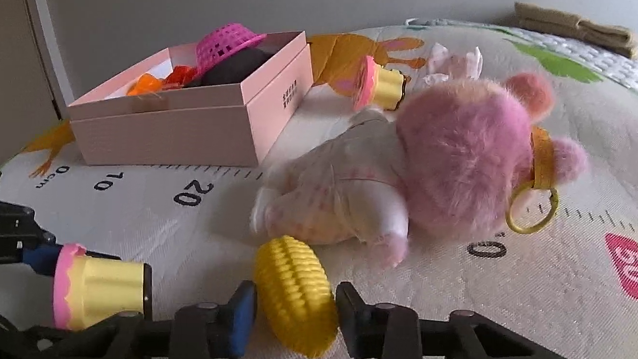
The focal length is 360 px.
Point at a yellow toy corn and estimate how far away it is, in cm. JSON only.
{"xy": [290, 278], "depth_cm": 13.4}
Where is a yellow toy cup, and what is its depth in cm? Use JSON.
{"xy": [92, 289], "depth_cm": 12.8}
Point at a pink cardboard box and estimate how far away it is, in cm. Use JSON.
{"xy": [229, 124], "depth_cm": 25.8}
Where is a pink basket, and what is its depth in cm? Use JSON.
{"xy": [229, 39], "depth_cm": 29.0}
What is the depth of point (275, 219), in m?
0.194
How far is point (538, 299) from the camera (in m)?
0.143
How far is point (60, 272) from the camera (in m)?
0.123
